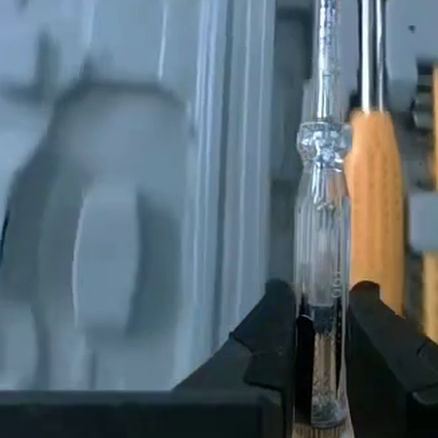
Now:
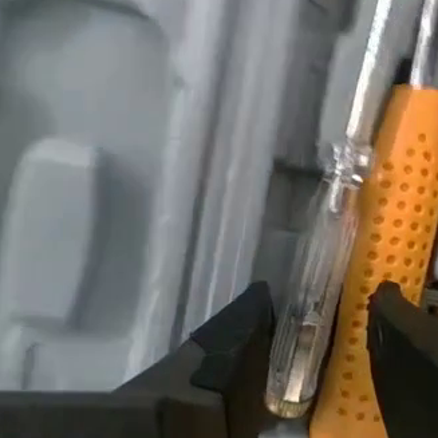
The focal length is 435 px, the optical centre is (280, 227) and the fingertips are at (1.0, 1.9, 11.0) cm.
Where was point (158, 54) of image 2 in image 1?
[174, 118]
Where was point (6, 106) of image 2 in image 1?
[64, 169]
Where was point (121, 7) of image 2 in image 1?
[144, 88]
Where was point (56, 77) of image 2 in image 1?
[101, 143]
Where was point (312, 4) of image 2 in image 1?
[282, 71]
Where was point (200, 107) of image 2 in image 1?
[211, 144]
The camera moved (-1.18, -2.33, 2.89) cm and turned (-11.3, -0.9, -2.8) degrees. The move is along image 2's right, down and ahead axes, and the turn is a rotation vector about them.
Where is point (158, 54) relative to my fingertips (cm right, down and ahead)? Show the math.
In image 1: (174, 118)
Lens distortion: small
With the camera's turn undone = (174, 118) rotated by (11.3, 0.9, 2.8) degrees = (182, 16)
Shift in y = 16 - 54 = -38 px
Pixels from centre = 16 - 227 = -211 px
Depth = (focal length × move down - pixels from centre × move ahead) / shift = (435 × (-2.33) - (-211) × 2.89) / (-38) = (-1013.55 - (-609.79)) / (-38) = -403.76 / (-38) = 10.6 cm
Right of the camera = (x - centre x) × depth / focal length = (158 - 280) × 10.6 / 435 = -3.0 cm
Down from the camera = (y - centre y) × depth / focal length = (54 - 227) × 10.6 / 435 = -4.2 cm
From the fingertips = (right, down, depth) - fingertips = (-3.0, -4.2, 10.6) - (1.0, 1.9, 11.0) = (-4.0, -6.1, -0.4) cm
Between the fingers? no
